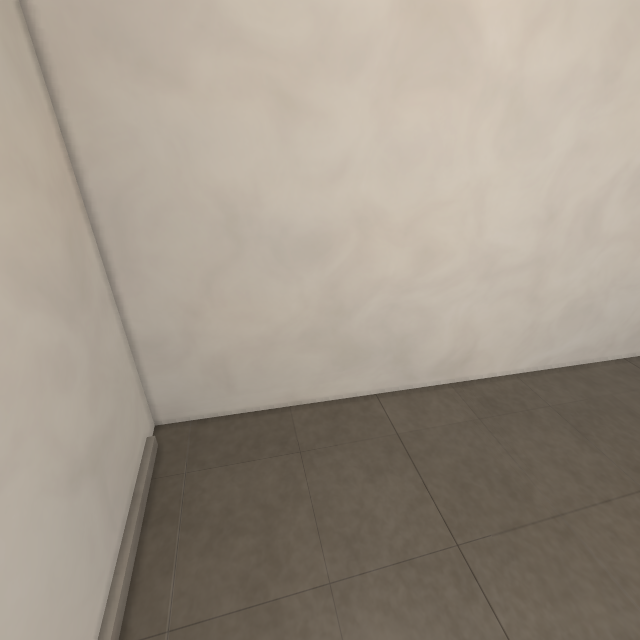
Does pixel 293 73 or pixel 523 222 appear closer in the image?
pixel 293 73

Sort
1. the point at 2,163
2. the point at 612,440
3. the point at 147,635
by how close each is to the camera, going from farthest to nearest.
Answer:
the point at 612,440, the point at 147,635, the point at 2,163

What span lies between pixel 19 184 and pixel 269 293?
3.041 feet

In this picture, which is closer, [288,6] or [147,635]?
[288,6]

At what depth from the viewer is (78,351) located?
40.38 inches

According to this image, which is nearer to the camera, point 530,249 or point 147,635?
point 147,635

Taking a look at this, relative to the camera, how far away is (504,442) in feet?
6.20

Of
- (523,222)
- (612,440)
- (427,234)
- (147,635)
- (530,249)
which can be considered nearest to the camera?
(147,635)

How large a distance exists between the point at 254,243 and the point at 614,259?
7.610 feet

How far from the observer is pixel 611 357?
8.841 feet

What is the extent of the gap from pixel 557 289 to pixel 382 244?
1370mm

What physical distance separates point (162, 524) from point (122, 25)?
1853 millimetres

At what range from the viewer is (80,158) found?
42.02 inches

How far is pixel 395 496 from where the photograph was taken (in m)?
1.56

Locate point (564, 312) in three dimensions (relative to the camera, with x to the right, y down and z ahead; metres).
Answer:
(1.738, -0.053, 2.194)

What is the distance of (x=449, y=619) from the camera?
117.8 cm

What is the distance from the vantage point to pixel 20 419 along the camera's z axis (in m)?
0.74

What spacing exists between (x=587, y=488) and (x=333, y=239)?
1910 millimetres

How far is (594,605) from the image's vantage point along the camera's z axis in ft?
4.09

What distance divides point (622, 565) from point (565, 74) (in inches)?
85.31

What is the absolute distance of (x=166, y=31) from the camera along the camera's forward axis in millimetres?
955

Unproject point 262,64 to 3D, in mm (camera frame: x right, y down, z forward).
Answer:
(-196, -873, 1054)

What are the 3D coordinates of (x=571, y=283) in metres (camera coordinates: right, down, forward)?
(1.668, -0.242, 2.047)
